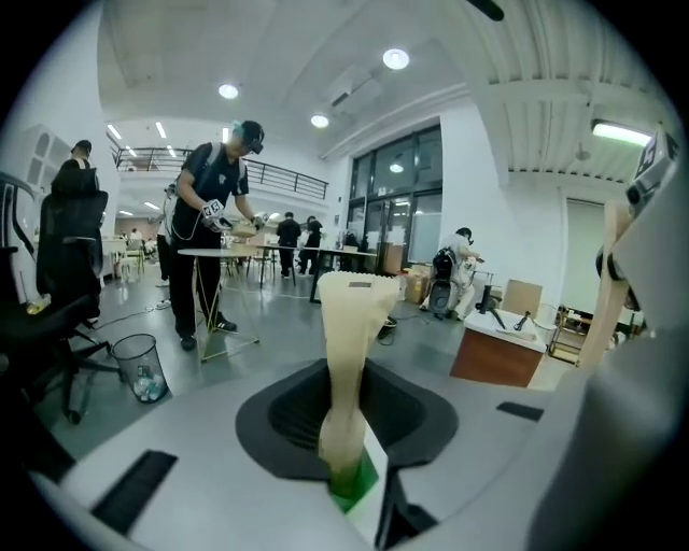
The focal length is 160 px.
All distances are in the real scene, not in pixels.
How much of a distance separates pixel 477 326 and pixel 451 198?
3317 mm

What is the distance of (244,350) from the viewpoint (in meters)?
1.019

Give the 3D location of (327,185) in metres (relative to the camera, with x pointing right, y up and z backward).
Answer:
(-0.699, 3.861, -6.294)

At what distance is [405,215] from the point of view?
4.161 meters

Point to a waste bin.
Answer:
(141, 366)

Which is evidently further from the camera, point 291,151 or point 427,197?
point 291,151

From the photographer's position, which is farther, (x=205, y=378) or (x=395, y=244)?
(x=395, y=244)

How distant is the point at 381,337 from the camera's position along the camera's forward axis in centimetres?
152.4

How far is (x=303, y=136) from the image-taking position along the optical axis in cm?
488.0

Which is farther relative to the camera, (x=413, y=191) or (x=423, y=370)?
(x=413, y=191)

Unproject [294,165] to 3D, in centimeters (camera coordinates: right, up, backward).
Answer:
(-190.3, 428.1, -534.4)

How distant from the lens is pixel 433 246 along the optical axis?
3.615 meters

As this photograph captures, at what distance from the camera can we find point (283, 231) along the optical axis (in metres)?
3.429

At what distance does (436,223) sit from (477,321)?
3557 mm

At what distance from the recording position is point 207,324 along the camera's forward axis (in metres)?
1.145

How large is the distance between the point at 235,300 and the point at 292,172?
5.511 m

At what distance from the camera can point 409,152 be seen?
3939mm

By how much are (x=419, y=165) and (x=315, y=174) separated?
4.007 meters
